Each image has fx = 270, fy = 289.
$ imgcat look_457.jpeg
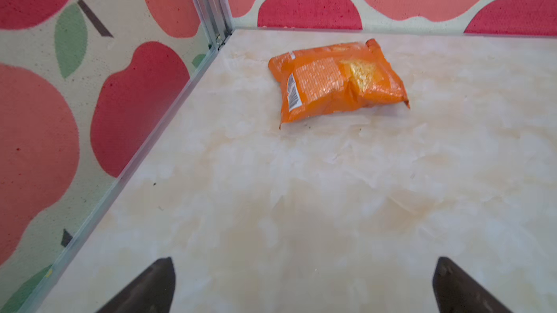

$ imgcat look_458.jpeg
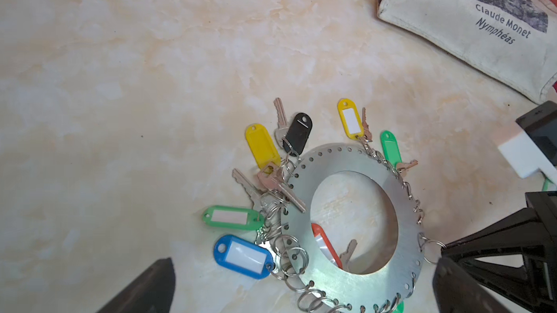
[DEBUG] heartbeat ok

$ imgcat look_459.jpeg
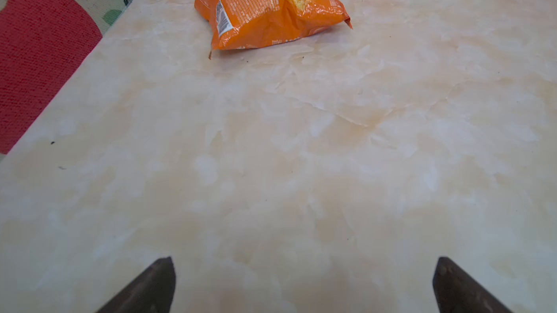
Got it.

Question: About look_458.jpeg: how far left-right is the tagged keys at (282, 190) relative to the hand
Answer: Left by 1.6 centimeters

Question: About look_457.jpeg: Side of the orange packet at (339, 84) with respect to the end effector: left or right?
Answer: Right

